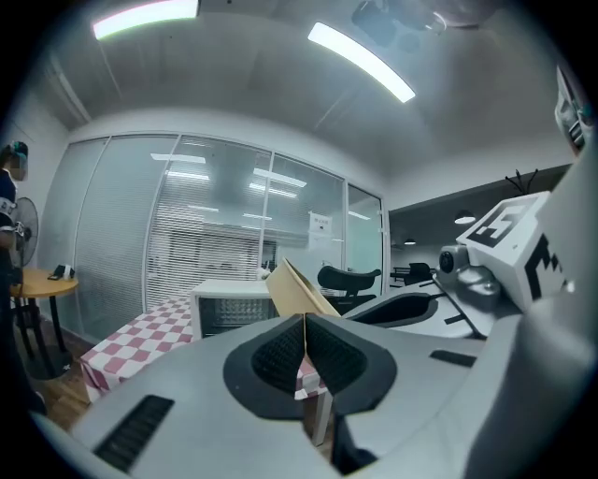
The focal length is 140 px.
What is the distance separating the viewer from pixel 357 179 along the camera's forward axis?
202.1 cm

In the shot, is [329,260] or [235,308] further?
[329,260]

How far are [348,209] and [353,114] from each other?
1581 millimetres

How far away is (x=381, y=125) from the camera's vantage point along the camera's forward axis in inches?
70.47

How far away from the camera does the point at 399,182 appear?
2.117m

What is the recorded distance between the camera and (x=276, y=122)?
5.125 ft

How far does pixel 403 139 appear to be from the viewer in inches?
74.48

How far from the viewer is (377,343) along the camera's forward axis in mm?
60

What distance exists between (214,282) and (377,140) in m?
3.264

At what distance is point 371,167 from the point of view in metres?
2.222

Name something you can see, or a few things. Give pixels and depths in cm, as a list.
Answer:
- container (294,290): 15.8 cm

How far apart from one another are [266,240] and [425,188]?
2.471 m

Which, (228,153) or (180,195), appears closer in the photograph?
(180,195)

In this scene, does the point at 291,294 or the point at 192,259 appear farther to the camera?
the point at 192,259

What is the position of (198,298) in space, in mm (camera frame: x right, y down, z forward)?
(-345, 198, 398)

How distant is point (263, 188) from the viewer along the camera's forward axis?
1.416 meters

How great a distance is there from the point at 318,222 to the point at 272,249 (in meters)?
0.631

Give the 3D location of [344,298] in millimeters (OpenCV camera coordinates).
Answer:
(247, 329, 740)
